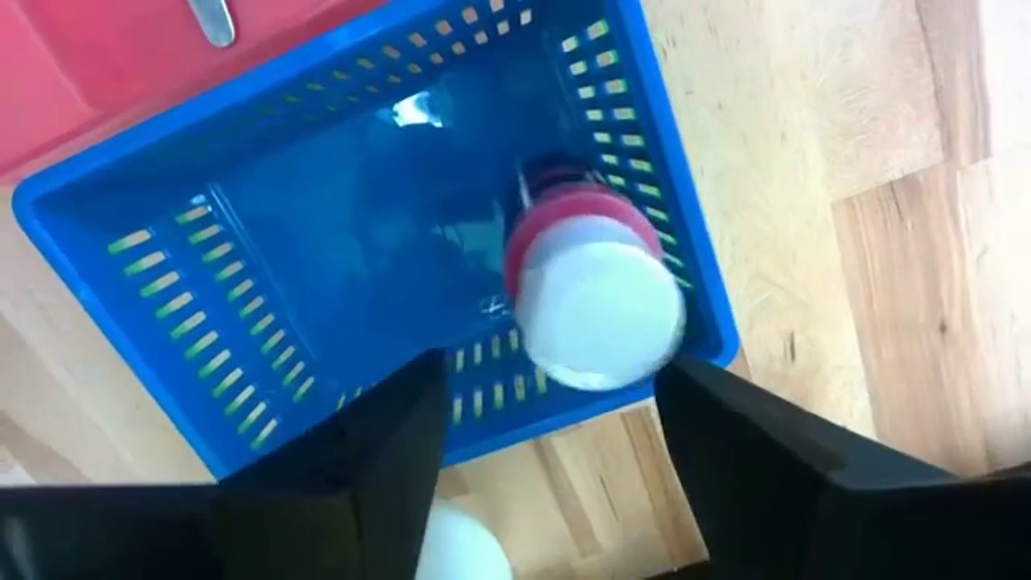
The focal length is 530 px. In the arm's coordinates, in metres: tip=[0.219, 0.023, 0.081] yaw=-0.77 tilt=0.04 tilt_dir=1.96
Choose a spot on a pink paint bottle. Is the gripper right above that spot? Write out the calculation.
Pink paint bottle: pixel (588, 290)
Where the gripper would land: (551, 254)
Offset right in the image ≈ 0.003 m
Offset up in the image ≈ 0.025 m, after correcting for the viewing angle (in raw pixels, the point is below the landing spot)
Image right, in the arm's axes = (cos(yaw), sin(yaw)) = (cos(-0.77), sin(-0.77)) = (0.718, -0.696)
Image up, in the arm's axes = (-sin(yaw), cos(yaw)) = (0.696, 0.718)
Move = offset right × image right + offset up × image up = 0.003 × (0.718, -0.696) + 0.025 × (0.696, 0.718) = (0.020, 0.016) m
Goal = tip + move = (0.219, 0.023) + (0.020, 0.016) = (0.239, 0.039) m
Distance to move = √(0.020² + 0.016²) = 0.026 m
Lined up (within 0.02 m)? 0.026 ≥ 0.02, so no
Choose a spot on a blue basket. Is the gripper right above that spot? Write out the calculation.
Blue basket: pixel (145, 242)
Where the gripper would land: (551, 254)
Offset right in the image ≈ -0.119 m
Offset up in the image ≈ 0.016 m
Image right, in the arm's axes = (cos(yaw), sin(yaw)) = (cos(-0.77), sin(-0.77)) = (0.718, -0.696)
Image up, in the arm's axes = (-sin(yaw), cos(yaw)) = (0.696, 0.718)
Move = offset right × image right + offset up × image up = -0.119 × (0.718, -0.696) + 0.016 × (0.696, 0.718) = (-0.074, 0.094) m
Goal = tip + move = (0.219, 0.023) + (-0.074, 0.094) = (0.145, 0.117) m
Distance to move = √((-0.074)² + 0.094²) = 0.120 m
Lined up (within 0.02 m)? 0.120 ≥ 0.02, so no
